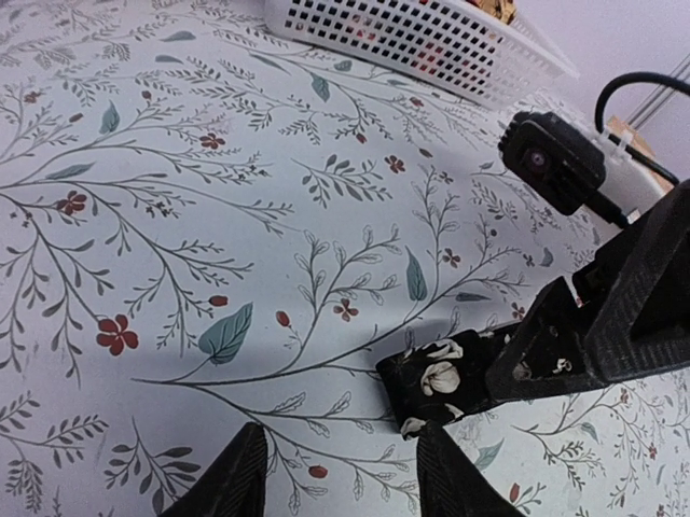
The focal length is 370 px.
A string stretched from pixel <80, 246> to pixel <497, 227> would measure 0.276 meters.
The vector from pixel <599, 30> to pixel <500, 177> has a length of 0.505 meters.
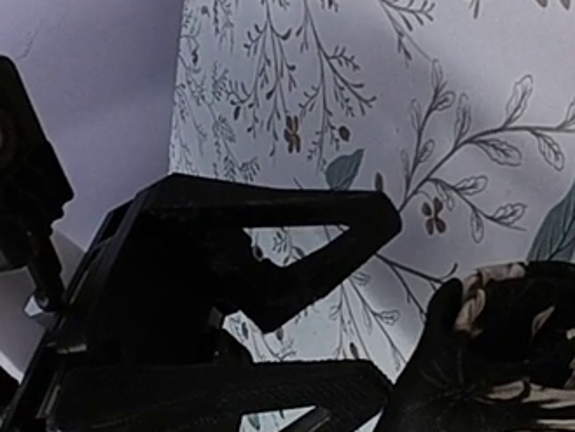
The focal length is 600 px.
A string stretched from pixel <252, 7> to pixel <117, 168> would measure 0.307 meters.
The vector from pixel <511, 336> to pixel <467, 200> has a length of 0.067 meters.
